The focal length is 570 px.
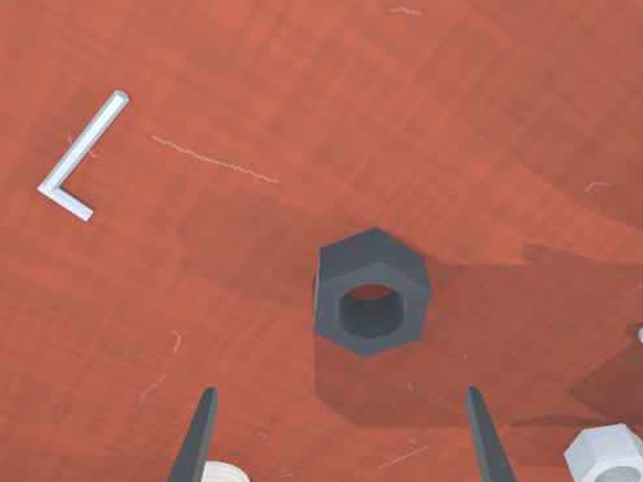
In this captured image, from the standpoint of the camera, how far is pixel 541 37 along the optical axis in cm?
16.2

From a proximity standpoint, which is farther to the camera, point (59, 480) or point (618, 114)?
point (59, 480)

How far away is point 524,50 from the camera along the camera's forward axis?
165 mm

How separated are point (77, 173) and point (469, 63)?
13.2 centimetres

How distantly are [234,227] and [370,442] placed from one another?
0.132 m

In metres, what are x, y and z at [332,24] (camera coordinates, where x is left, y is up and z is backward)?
(-0.003, 0.063, -0.162)

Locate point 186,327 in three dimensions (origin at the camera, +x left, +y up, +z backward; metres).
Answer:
(0.054, -0.034, -0.230)

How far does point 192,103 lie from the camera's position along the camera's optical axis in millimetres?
176

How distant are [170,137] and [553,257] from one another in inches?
5.61

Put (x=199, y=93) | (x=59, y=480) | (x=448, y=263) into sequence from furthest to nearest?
(x=59, y=480) > (x=448, y=263) > (x=199, y=93)

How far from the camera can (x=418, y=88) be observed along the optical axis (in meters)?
0.172

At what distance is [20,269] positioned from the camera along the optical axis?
0.215 m

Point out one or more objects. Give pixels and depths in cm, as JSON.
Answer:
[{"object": "hex key", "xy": [79, 153], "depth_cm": 18.2}, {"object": "nut", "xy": [377, 315], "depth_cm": 21.3}]

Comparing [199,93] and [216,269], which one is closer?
[199,93]

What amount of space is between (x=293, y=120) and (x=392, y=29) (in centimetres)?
4.1

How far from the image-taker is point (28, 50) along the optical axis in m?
0.168

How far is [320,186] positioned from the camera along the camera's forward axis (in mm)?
192

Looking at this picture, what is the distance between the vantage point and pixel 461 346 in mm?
234
